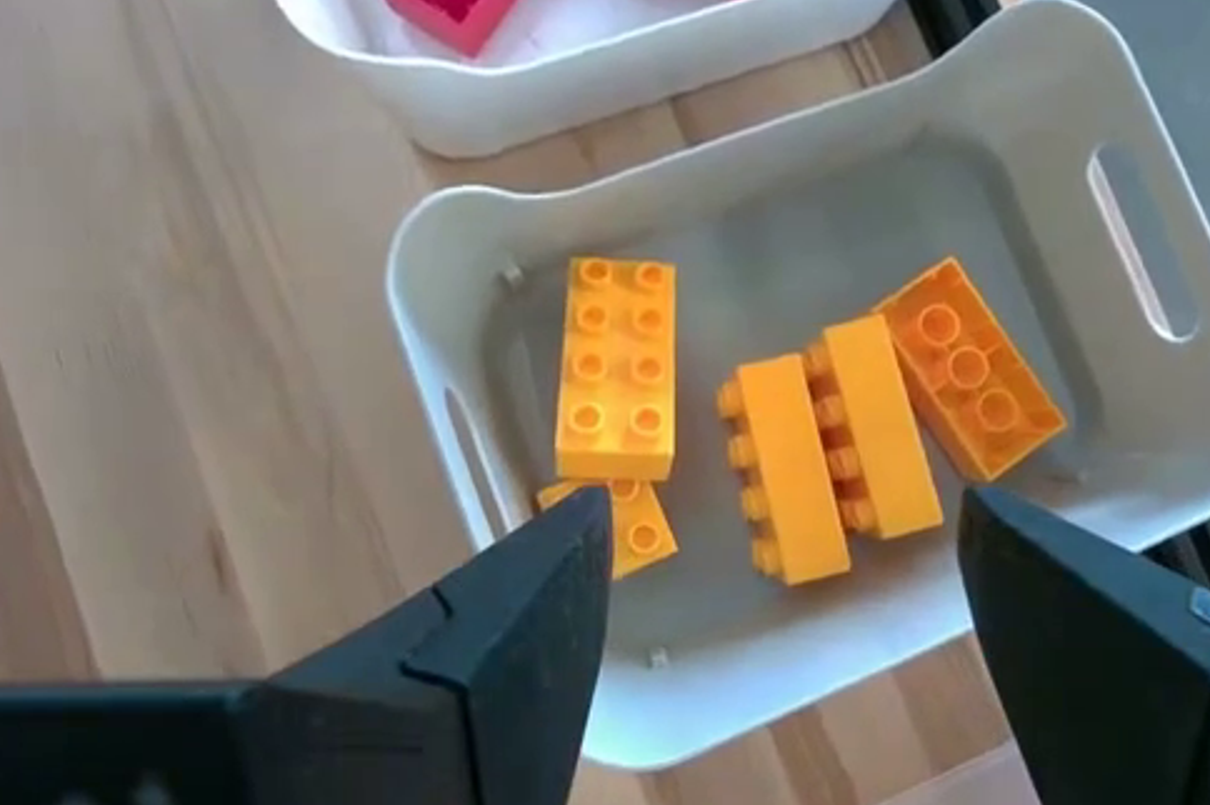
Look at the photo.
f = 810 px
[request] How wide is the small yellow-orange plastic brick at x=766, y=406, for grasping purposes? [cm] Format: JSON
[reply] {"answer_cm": 2.5}
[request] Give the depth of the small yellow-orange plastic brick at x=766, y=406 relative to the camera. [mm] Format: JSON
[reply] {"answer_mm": 234}
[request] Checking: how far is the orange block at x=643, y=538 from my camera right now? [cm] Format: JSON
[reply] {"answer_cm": 23.6}
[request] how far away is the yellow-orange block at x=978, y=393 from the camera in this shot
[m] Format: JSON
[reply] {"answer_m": 0.256}
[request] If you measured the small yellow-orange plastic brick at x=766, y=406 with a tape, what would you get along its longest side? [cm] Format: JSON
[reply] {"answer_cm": 6.3}
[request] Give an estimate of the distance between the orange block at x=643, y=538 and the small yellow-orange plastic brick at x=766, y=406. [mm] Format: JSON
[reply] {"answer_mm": 53}
